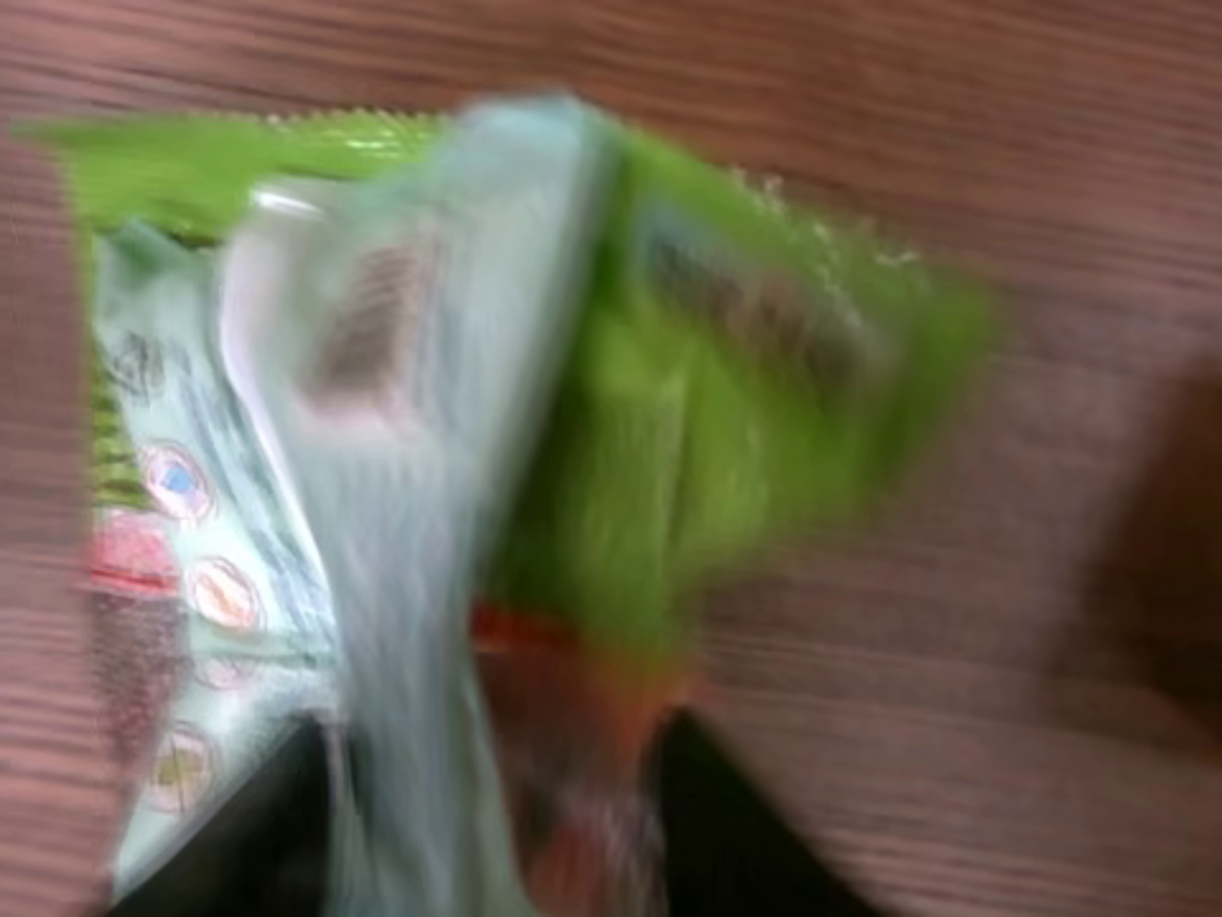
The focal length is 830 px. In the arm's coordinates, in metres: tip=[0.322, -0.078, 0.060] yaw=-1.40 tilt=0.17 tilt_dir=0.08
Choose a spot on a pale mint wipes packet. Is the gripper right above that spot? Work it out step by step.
Pale mint wipes packet: pixel (332, 360)
Going straight down, the gripper lands at: (490, 558)
Offset right in the image ≈ -0.024 m
Offset up in the image ≈ 0.038 m
Image right, in the arm's axes = (cos(yaw), sin(yaw)) = (cos(-1.40), sin(-1.40)) = (0.170, -0.985)
Image up, in the arm's axes = (-sin(yaw), cos(yaw)) = (0.985, 0.170)
Move = offset right * image right + offset up * image up = -0.024 * (0.170, -0.985) + 0.038 * (0.985, 0.170) = (0.033, 0.030) m
New position = tip + move = (0.322, -0.078) + (0.033, 0.030) = (0.355, -0.048) m
Distance to move = sqrt(0.033^2 + 0.030^2) = 0.045 m
Lined up (within 0.02 m)? 0.045 >= 0.02, so no
